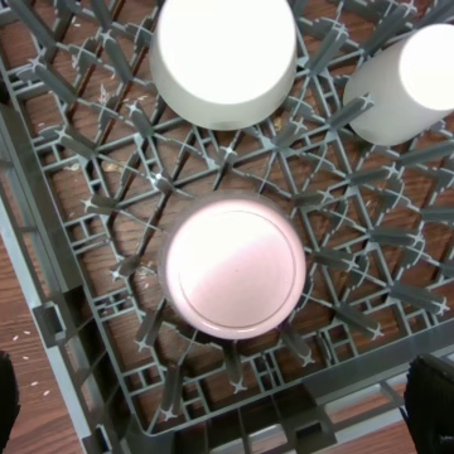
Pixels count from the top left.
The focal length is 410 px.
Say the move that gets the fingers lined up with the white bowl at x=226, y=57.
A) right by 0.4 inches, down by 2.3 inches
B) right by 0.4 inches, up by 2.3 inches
B
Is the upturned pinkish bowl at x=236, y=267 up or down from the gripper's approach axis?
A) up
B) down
B
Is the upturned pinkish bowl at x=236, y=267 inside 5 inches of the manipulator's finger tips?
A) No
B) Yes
A
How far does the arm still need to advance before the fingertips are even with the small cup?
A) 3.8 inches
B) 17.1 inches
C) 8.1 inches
C
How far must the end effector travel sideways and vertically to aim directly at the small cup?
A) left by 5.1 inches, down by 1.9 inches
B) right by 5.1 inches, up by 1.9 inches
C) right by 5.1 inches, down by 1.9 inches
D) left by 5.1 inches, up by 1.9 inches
B
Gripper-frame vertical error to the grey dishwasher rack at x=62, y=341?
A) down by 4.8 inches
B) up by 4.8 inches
A
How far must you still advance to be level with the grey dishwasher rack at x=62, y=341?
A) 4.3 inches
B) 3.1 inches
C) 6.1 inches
C
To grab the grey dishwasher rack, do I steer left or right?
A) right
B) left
B
